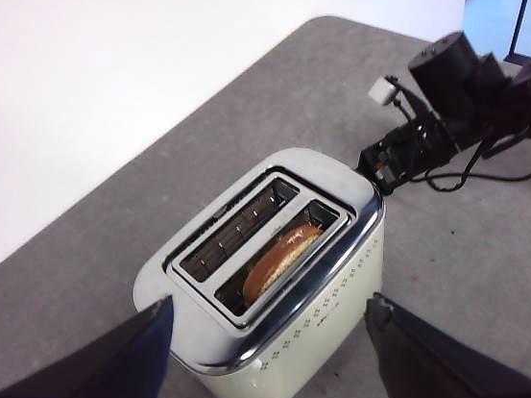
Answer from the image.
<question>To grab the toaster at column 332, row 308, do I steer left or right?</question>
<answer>right</answer>
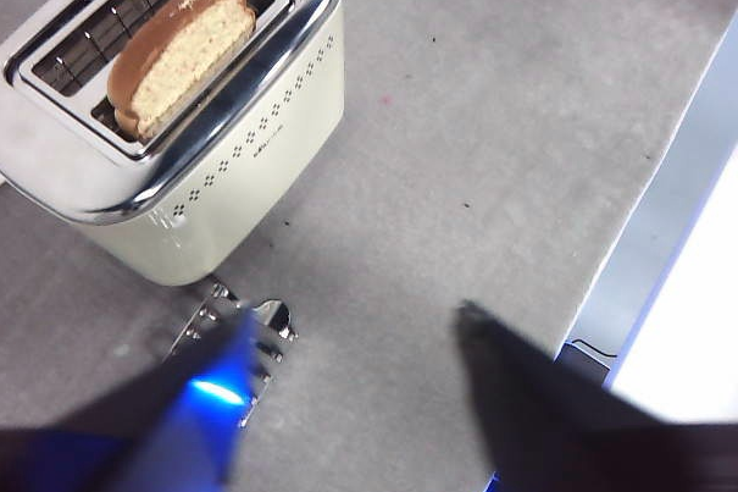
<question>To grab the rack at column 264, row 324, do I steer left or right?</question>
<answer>left</answer>
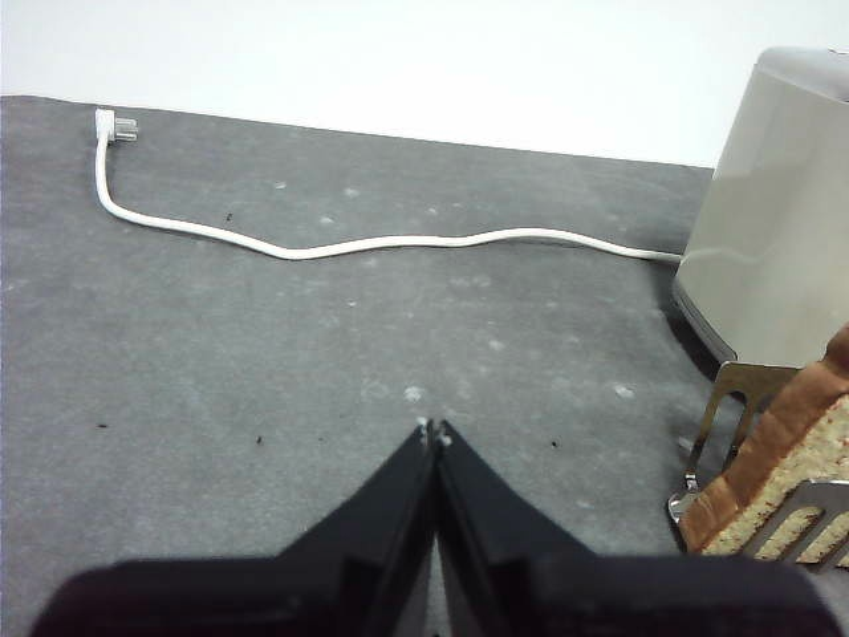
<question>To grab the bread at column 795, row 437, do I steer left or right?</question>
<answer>right</answer>
